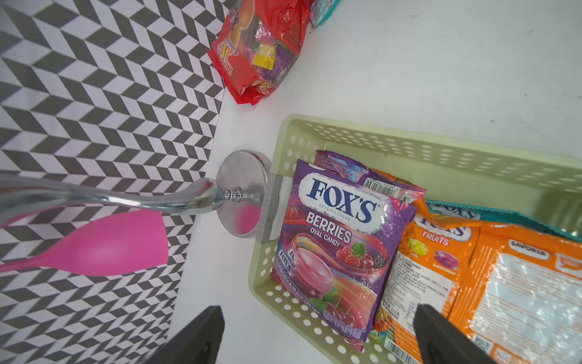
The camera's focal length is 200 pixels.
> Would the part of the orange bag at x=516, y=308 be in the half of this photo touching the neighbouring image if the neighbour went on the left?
no
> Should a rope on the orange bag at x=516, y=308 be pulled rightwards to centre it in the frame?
no
